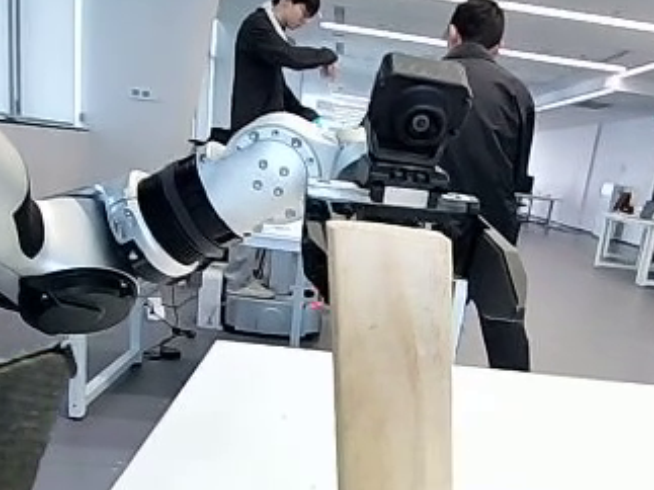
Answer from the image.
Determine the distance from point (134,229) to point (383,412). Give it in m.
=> 0.258 m
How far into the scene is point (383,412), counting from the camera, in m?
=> 0.177 m
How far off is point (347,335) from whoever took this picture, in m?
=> 0.180 m
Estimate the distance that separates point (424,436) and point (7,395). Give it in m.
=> 0.128 m
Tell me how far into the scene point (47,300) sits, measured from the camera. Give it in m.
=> 0.372 m
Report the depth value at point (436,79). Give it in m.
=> 0.262 m
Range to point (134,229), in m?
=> 0.390 m
